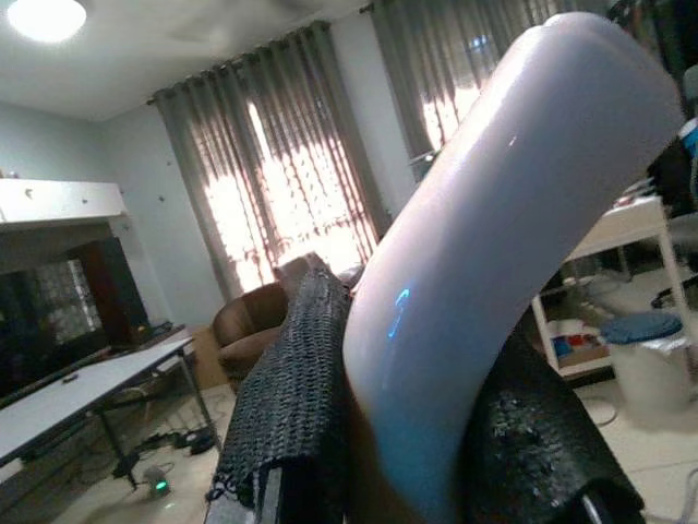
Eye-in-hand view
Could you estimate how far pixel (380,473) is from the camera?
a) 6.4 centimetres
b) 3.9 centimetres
a
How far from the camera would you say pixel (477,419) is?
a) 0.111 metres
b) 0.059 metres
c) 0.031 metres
b
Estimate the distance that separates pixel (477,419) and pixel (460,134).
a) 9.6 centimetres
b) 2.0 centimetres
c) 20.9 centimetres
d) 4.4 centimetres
d
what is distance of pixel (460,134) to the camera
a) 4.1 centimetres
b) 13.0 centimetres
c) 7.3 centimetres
c
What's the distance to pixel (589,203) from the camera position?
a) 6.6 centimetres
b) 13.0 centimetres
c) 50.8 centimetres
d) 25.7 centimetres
a
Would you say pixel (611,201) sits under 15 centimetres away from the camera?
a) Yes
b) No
a
